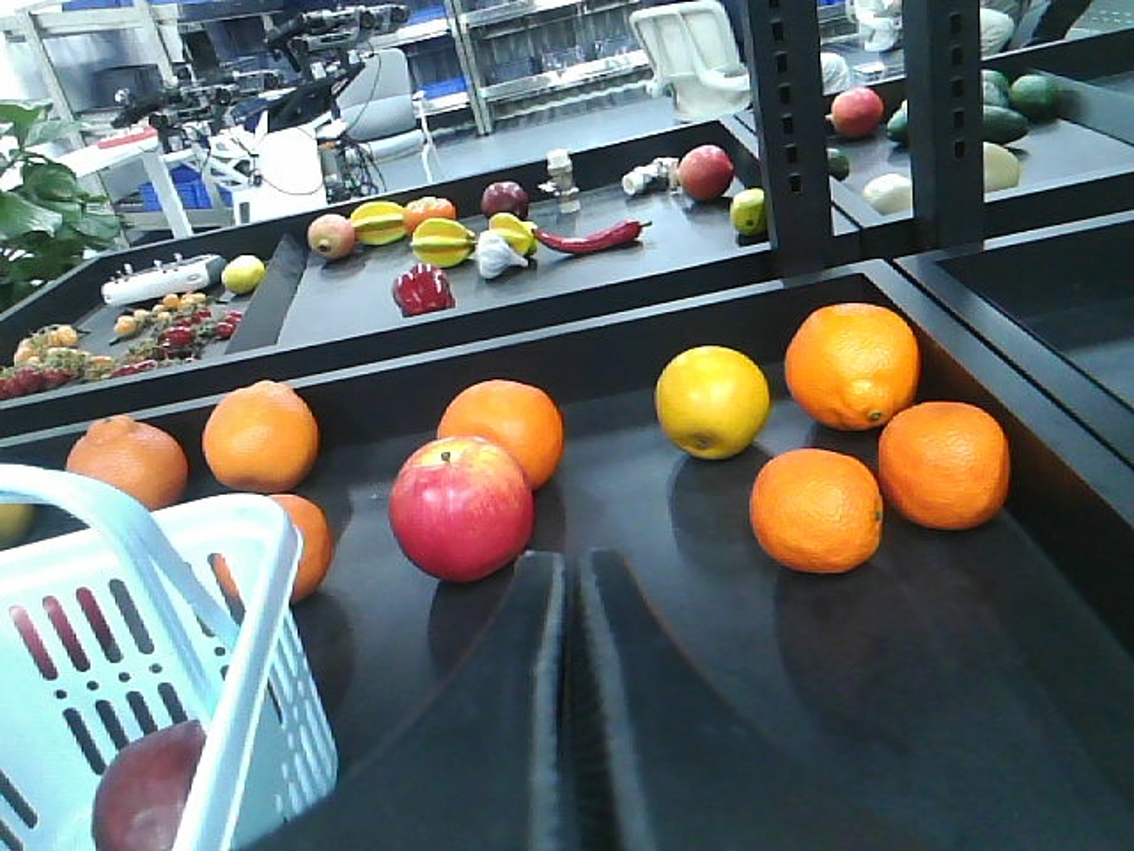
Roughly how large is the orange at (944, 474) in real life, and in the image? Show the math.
True size ~ 7.6 cm
Opposite edges: (944, 401), (944, 529)
Apparent size = 529 - 401 = 128 px
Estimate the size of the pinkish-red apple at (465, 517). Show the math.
True size ~ 9.6 cm
Opposite edges: (429, 444), (492, 571)
Apparent size = sqrt((492 - 429)**2 + (571 - 444)**2) = 142 px
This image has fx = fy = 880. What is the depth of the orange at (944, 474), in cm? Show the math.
Depth = focal length * true size / apparent size = 880 * 7.6 / 128 = 52.2 cm
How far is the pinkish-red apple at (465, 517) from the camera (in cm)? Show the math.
Depth = focal length * true size / apparent size = 880 * 9.6 / 142 = 59.5 cm
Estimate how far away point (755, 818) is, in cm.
6.2
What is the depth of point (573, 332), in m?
0.792
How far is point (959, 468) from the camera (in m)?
0.506
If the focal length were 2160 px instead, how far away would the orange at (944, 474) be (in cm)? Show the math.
Depth = focal length * true size / apparent size = 2160 * 7.6 / 128 = 128.2 cm
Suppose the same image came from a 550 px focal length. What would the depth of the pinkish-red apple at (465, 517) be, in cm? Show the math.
Depth = focal length * true size / apparent size = 550 * 9.6 / 142 = 37.2 cm
